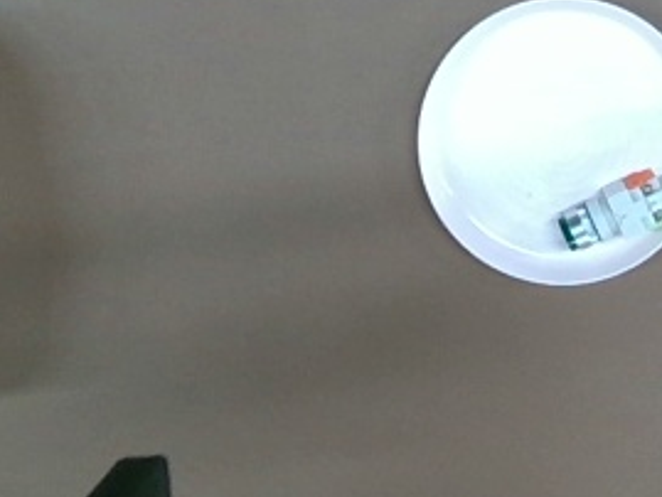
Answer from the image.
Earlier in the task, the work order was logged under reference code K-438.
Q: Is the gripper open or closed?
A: Cannot be determined from this view
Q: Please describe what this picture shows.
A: A round white plate holding a small grey and white object with orange and green parts rests on a brownish surface, with a dark shape at the lower left edge.
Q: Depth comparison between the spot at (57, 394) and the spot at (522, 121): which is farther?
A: spot at (57, 394)
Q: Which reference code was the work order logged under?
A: The work order was logged under reference code K-438.
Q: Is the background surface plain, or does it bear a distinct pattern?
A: The background surface appears plain, with only soft, blurry shading.
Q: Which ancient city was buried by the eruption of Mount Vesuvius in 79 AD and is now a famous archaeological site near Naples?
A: Pompeii
